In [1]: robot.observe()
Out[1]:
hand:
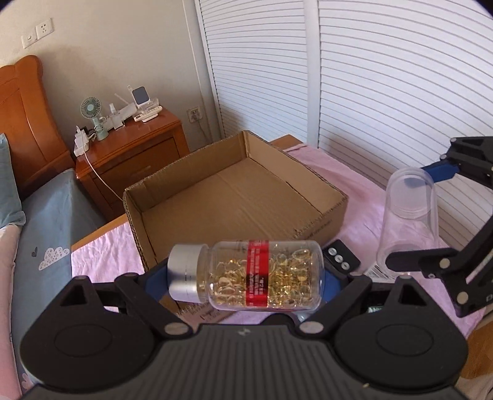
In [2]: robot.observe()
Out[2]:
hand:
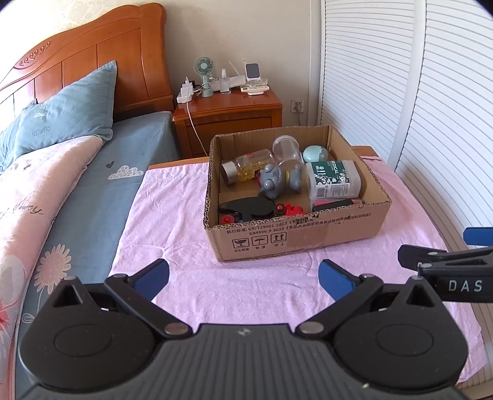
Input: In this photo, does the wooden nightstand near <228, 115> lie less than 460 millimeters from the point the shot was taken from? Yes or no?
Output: No.
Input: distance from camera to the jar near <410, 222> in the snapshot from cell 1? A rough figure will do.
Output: The z-distance from the camera to the jar near <410, 222> in the snapshot from cell 1 is 135 millimeters.
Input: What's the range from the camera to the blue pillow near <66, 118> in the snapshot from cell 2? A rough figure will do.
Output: As far as I can tell, the blue pillow near <66, 118> in the snapshot from cell 2 is 735 millimeters from the camera.
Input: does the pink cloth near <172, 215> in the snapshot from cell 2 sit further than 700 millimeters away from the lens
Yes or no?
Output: No.
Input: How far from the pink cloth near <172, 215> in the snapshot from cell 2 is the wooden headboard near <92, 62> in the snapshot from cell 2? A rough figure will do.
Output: Measured point to point, the wooden headboard near <92, 62> in the snapshot from cell 2 and the pink cloth near <172, 215> in the snapshot from cell 2 are 1089 millimeters apart.
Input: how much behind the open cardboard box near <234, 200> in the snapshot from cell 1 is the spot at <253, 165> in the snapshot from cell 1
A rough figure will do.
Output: How much farther the spot at <253, 165> in the snapshot from cell 1 is than the open cardboard box near <234, 200> in the snapshot from cell 1 from the camera: 58 millimeters.
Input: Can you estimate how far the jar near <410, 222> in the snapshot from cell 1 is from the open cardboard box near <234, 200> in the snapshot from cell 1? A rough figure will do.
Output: A straight line from the open cardboard box near <234, 200> in the snapshot from cell 1 to the jar near <410, 222> in the snapshot from cell 1 would be 278 millimeters long.
